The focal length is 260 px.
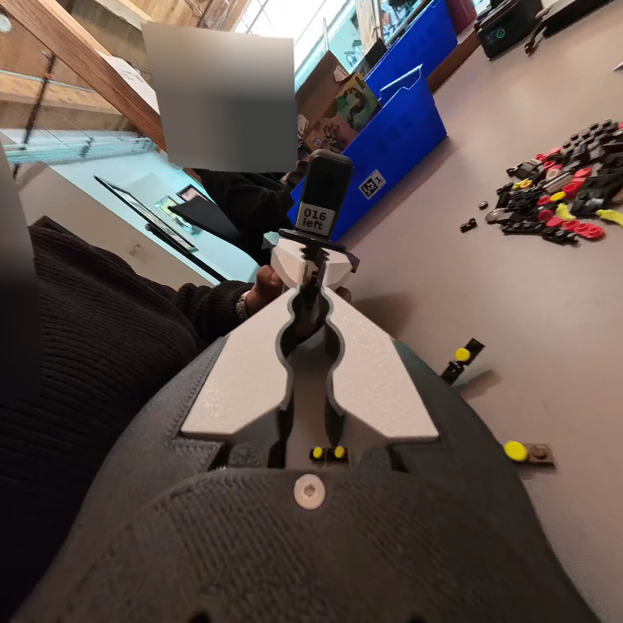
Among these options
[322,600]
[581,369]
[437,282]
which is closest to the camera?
[322,600]

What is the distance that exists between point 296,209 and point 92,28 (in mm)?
5032

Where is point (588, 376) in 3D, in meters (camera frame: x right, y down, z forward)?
(0.133, 0.031, 0.125)

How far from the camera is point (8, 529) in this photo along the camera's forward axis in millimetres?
145

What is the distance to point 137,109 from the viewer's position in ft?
5.082

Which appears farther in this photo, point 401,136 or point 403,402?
point 401,136

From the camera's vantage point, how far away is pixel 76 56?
56.31 inches

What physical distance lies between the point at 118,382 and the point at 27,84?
15.346ft

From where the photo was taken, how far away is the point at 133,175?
445.6 centimetres

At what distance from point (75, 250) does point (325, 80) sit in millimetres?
512

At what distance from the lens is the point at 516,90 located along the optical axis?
0.342 meters

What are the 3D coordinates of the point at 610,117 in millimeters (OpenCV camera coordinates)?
(236, -153, 206)

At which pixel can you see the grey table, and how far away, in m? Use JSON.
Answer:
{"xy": [472, 303], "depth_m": 0.198}

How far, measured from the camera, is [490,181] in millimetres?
269

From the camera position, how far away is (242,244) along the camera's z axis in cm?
114.5

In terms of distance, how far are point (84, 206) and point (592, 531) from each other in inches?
191.82

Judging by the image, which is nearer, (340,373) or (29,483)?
(340,373)

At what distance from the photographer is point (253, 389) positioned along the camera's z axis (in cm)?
7.5
